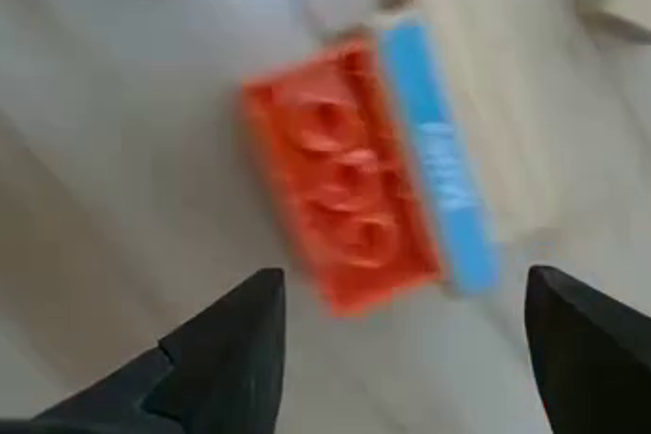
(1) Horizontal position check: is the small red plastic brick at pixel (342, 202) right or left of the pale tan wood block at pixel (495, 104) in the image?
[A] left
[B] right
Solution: A
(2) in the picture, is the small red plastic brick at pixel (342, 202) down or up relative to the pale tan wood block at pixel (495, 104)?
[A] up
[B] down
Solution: B
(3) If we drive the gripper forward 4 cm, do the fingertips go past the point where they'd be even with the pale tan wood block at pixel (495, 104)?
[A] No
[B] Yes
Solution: A
